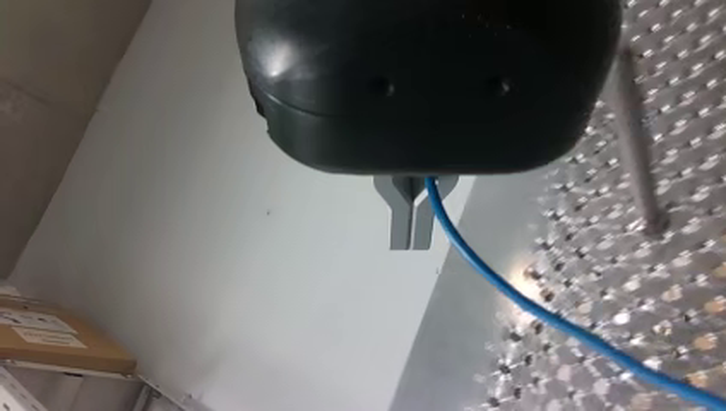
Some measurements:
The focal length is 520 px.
**The surface at (x=221, y=125) closer than 1 metre to the lens?
(A) No
(B) Yes**
A

**How much farther off is the surface at (x=269, y=189) than the surface at (x=547, y=370)?
(A) 1.18 metres
(B) 0.70 metres**
A

**Given 0.6 metres, is the surface at (x=353, y=264) nearer the camera than that?
(A) No
(B) Yes**
A

**Quick one: depth of the surface at (x=81, y=197)?
(A) 7.97 metres
(B) 3.97 metres
(C) 1.97 metres**
C

**Guess how far the surface at (x=247, y=158) is from the lens.
(A) 3.80 metres
(B) 2.44 metres
(C) 5.91 metres
(D) 1.57 metres**
D

**Estimate how far from the lens the surface at (x=529, y=268) is.
(A) 0.32 metres
(B) 0.45 metres**
A

**Estimate, in the real 3D scene, the distance from the surface at (x=269, y=189) to the surface at (x=529, y=268).
(A) 1.76 metres
(B) 0.84 metres
(C) 1.22 metres**
C

